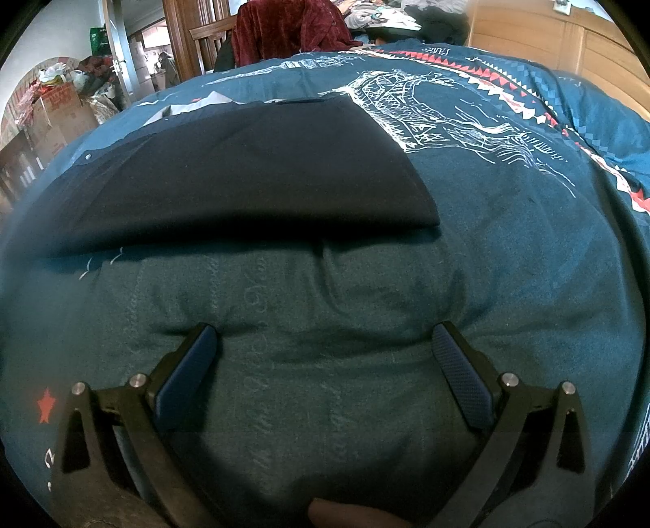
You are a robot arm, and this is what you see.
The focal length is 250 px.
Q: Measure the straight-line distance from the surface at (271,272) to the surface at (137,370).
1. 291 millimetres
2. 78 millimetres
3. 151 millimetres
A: 2
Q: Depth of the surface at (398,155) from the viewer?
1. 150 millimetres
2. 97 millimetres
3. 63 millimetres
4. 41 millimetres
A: 1
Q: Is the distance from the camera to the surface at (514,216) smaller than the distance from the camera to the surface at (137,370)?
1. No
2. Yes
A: 1
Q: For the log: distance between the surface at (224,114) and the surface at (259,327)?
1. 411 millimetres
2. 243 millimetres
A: 2
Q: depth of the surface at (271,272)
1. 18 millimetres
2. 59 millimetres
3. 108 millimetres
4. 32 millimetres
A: 3
